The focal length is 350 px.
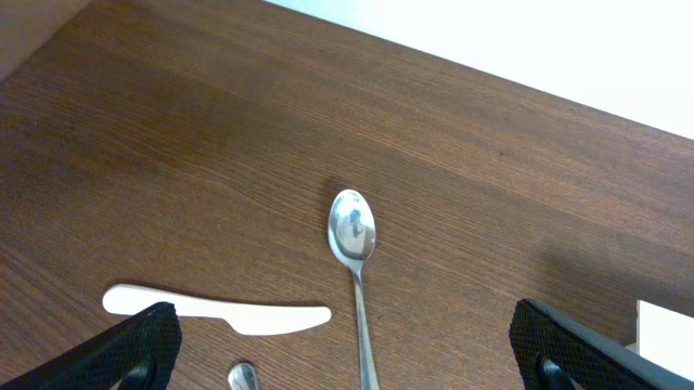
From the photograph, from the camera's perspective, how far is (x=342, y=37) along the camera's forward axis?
42.1 cm

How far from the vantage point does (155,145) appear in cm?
34.2

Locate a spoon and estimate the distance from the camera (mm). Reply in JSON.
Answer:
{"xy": [352, 234], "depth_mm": 296}

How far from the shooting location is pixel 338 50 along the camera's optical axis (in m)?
0.41

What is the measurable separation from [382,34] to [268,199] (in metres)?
0.25

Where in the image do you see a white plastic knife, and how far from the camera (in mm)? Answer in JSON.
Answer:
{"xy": [217, 312], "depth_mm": 276}

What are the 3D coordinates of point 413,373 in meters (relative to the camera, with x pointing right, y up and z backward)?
(0.050, -0.135, -0.267)

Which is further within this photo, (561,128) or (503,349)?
(561,128)

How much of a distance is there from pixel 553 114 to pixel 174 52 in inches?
17.02

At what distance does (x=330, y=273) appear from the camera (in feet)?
0.97

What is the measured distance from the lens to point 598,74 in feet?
1.21

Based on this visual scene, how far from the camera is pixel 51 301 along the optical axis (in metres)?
0.27

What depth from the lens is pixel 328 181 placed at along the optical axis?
0.34 meters

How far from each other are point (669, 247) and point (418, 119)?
0.26 meters

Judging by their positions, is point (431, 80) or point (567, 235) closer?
point (567, 235)

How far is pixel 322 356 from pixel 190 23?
0.40 metres

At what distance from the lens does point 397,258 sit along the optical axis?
30.6 cm

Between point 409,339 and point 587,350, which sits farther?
point 409,339

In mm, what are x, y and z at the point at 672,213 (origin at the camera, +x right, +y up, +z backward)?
(317, -17, -340)
